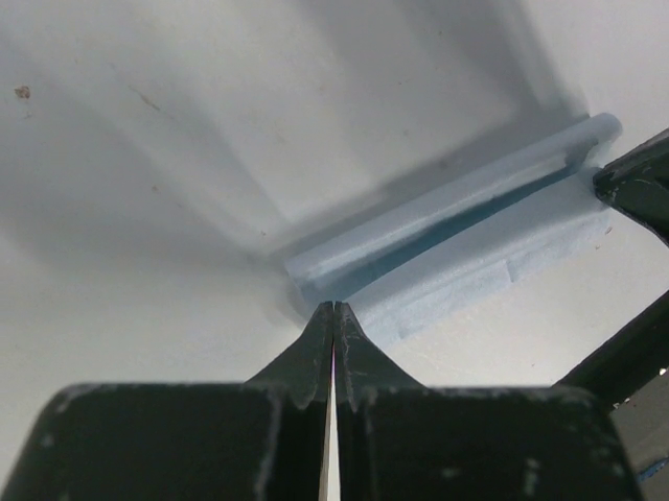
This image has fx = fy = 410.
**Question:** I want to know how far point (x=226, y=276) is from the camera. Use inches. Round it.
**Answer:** 6 inches

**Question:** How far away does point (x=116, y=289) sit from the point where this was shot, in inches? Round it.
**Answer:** 6 inches

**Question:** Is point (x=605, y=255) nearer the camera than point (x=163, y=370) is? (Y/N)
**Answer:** N

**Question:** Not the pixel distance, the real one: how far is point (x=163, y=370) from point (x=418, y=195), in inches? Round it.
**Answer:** 5 inches

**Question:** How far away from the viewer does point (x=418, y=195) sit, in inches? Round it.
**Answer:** 6 inches

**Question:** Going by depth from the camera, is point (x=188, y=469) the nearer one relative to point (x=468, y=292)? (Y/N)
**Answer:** Y

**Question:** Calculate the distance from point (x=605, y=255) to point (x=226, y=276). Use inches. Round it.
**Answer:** 7 inches

